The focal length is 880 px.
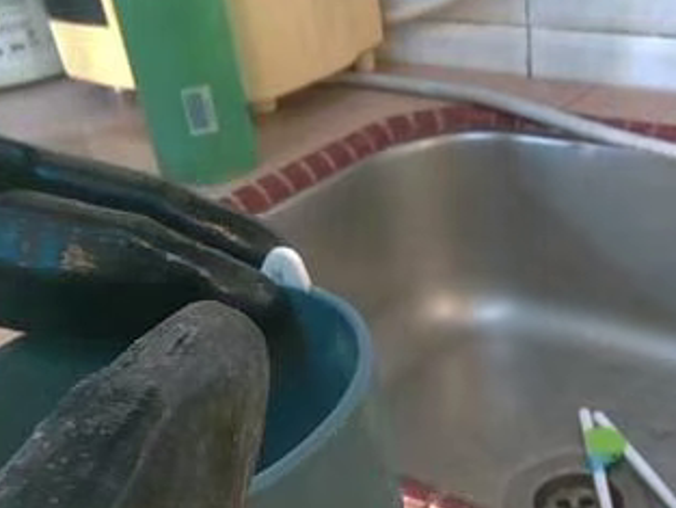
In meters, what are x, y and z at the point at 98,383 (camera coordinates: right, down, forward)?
(-0.021, 0.011, 0.080)

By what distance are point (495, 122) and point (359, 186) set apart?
103 millimetres

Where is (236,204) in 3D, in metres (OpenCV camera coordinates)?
(-0.056, -0.028, 0.511)

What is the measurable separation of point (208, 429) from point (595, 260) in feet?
1.690

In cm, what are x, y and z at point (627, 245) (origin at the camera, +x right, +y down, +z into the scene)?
(18.7, -0.6, 54.3)

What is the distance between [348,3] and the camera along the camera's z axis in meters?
0.649

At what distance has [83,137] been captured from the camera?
65.0cm

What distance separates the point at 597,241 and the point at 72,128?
387mm

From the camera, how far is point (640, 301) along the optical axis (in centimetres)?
55.4

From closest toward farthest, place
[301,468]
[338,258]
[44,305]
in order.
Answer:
[301,468] < [44,305] < [338,258]

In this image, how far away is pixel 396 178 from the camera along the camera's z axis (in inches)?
23.07

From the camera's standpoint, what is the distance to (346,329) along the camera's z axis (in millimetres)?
169

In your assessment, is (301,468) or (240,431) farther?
(301,468)

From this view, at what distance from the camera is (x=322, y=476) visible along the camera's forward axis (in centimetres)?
14.2

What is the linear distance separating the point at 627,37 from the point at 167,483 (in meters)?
0.579

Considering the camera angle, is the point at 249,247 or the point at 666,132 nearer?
the point at 249,247

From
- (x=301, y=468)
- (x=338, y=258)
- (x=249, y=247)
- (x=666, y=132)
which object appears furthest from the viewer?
(x=338, y=258)

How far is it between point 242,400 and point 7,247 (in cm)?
8.1

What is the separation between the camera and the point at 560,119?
54.7 centimetres

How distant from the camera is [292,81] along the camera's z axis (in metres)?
0.608

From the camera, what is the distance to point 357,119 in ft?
1.977

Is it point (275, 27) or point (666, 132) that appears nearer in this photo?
point (666, 132)

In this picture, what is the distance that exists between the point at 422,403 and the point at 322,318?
41.3 centimetres
